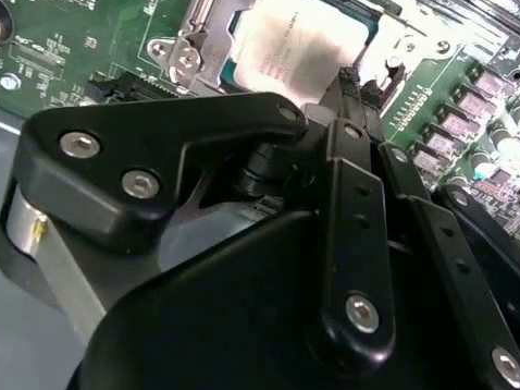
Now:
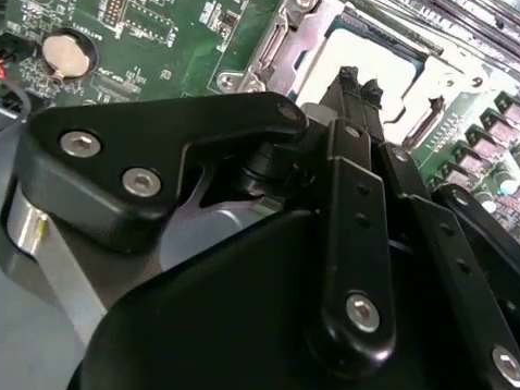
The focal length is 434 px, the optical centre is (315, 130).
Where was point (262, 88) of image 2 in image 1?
[197, 56]
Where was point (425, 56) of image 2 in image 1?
[379, 14]
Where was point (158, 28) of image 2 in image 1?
out of view
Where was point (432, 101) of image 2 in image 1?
[391, 70]
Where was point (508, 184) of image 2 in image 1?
[485, 167]
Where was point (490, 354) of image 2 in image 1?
on the gripper
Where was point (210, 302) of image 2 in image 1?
on the gripper
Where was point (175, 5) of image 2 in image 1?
out of view
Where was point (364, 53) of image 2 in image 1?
[308, 12]
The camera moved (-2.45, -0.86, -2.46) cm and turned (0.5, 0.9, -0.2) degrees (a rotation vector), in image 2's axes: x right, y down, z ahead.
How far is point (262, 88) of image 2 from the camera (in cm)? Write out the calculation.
In image 1: (197, 56)
Lens distortion: small
Corrected for the turn = (197, 56) rotated by (-0.5, -0.9, 0.2) degrees = (190, 59)
Shift in x = 190 - 262 = -72 px
Pixels from centre = 190 - 315 = -125 px
Depth = (focal length * move right - pixels from centre * move ahead) / shift = (434 * (-2.45) - (-125) * (-2.46)) / (-72) = (-1063.3 - 307.5) / (-72) = -1370.8 / (-72) = 19.0 cm
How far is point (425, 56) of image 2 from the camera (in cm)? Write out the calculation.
In image 1: (379, 14)
Lens distortion: small
Corrected for the turn = (379, 14) rotated by (-0.5, -0.9, 0.2) degrees = (372, 19)
Shift in x = 372 - 425 = -53 px
Pixels from centre = 372 - 315 = 57 px
Depth = (focal length * move right - pixels from centre * move ahead) / shift = (434 * (-2.45) - 57 * (-2.46)) / (-53) = (-1063.3 - (-140.22)) / (-53) = -923.08 / (-53) = 17.4 cm
